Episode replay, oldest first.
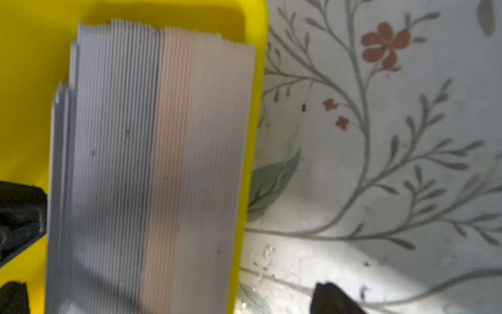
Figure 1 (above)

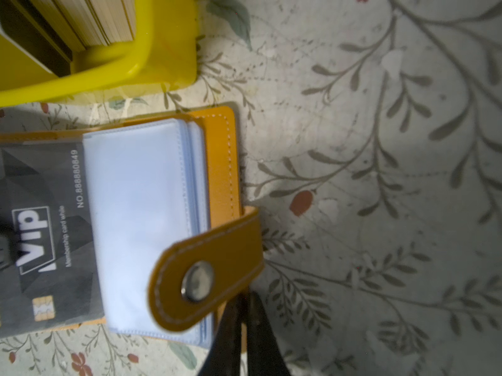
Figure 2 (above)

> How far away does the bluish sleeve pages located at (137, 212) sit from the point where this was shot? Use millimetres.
Roughly 96 millimeters
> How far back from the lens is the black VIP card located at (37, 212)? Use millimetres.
Roughly 99 millimeters
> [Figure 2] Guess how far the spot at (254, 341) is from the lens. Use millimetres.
Roughly 67 millimeters
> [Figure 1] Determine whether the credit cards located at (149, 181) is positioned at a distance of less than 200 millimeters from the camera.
Yep
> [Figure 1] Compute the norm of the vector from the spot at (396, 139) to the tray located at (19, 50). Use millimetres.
Roughly 127 millimeters
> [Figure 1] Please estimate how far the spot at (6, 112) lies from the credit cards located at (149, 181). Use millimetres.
Roughly 62 millimeters
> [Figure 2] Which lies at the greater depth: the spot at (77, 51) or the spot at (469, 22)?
The spot at (77, 51)
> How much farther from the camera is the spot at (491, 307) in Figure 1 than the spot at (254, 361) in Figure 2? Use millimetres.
63 millimeters
